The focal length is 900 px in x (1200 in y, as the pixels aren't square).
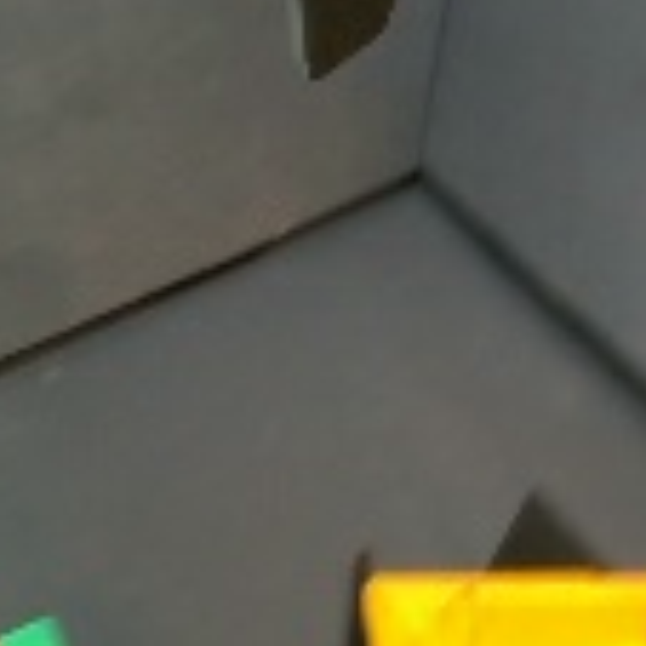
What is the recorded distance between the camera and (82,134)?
1.542ft

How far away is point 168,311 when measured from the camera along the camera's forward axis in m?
0.48

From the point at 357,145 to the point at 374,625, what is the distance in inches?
13.72

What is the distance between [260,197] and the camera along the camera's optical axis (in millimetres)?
515

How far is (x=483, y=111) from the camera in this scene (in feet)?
1.83

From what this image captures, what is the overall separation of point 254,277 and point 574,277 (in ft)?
0.59

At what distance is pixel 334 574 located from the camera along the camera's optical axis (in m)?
0.39

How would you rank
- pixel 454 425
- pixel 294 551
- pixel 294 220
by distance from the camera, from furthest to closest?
pixel 294 220
pixel 454 425
pixel 294 551

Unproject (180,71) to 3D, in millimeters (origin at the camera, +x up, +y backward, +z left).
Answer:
(100, -497, 74)

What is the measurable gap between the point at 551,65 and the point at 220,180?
0.20 metres

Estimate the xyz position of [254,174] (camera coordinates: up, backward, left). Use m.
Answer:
(0.062, -0.515, 0.037)

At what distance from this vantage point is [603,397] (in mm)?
468

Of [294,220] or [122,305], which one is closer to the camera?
[122,305]

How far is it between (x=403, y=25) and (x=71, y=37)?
0.671 ft

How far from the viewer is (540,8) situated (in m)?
0.55

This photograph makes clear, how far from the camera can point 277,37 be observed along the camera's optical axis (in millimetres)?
527

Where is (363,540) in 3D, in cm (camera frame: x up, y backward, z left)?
(-7.3, -39.9, -1.8)

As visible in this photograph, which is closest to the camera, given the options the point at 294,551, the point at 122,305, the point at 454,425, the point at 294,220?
the point at 294,551

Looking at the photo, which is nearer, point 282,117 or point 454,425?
point 454,425

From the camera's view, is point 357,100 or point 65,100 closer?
point 65,100

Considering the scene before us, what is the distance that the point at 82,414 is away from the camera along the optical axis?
0.44m

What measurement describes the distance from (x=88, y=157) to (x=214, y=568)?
0.582 feet

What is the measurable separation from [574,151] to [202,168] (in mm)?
212
